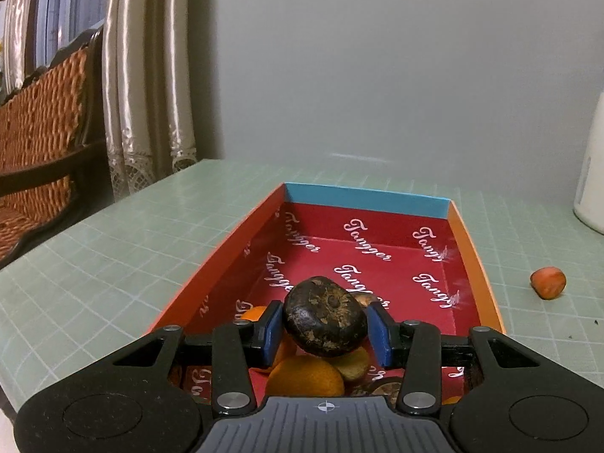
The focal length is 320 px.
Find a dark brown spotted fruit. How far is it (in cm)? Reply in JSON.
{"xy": [323, 317], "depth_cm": 12.9}
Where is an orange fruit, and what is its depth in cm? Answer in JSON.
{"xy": [304, 374], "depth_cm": 13.9}
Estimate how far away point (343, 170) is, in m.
0.60
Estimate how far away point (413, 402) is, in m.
0.06
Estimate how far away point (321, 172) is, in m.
0.56
